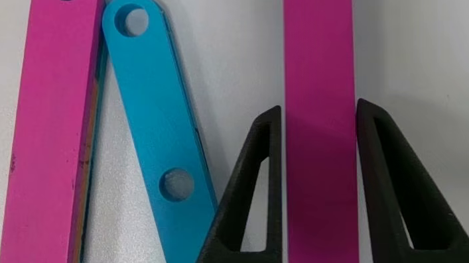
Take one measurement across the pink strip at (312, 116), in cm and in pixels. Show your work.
Physical size ≈ 1.9 cm
Edge pixels: (285, 117), (354, 116)
Size in pixels = √((354 − 285)² + (117 − 116)²) = 69 px
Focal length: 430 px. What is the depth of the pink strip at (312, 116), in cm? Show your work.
Depth = focal length × physical size / size in pixels = 430 × 1.9 / 69 = 11.8 cm
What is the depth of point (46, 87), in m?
0.123
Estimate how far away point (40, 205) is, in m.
0.122
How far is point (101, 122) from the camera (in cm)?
13.2
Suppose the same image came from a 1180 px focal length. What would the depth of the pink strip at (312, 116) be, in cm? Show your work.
Depth = focal length × physical size / size in pixels = 1180 × 1.9 / 69 = 32.5 cm
